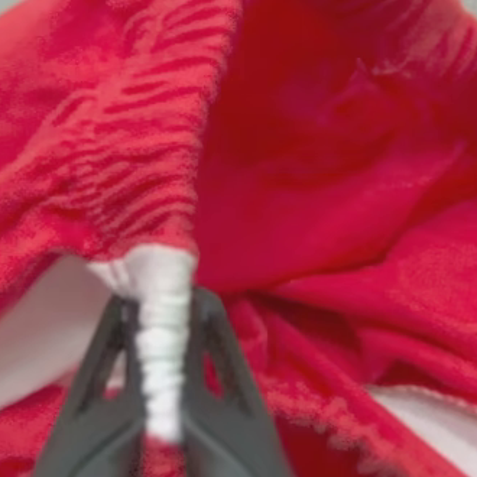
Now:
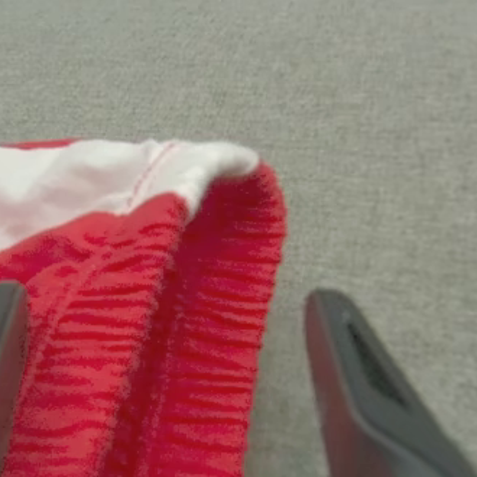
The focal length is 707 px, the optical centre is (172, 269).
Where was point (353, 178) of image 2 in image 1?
hidden
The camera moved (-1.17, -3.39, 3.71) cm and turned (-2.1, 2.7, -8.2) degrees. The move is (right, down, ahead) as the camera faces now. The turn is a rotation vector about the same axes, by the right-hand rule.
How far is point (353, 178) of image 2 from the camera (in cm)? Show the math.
Match in image 1: hidden, so can't triangulate
Depth ≈ 18.5 cm
